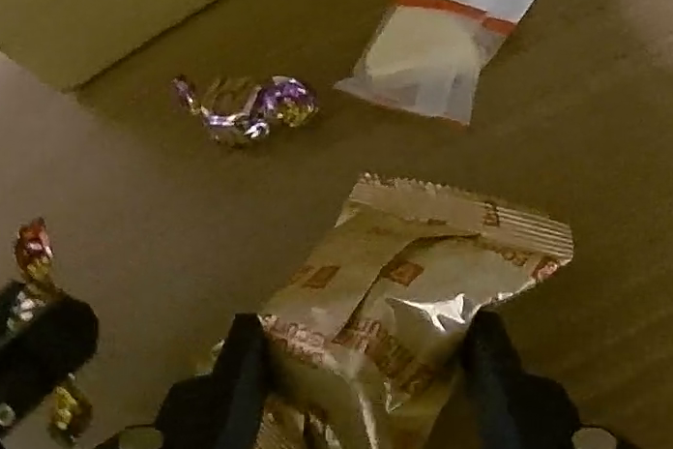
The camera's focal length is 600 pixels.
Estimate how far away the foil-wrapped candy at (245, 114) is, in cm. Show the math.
True span ≈ 2.1 cm
Edge pixels: (245, 78), (245, 145)
Span in the image = 145 − 78 = 67 px
Depth = focal length × true span ÷ span in the image = 600 × 2.1 ÷ 67 = 18.8 cm
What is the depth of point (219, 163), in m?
0.20
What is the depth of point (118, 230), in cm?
20.9
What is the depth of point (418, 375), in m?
0.11
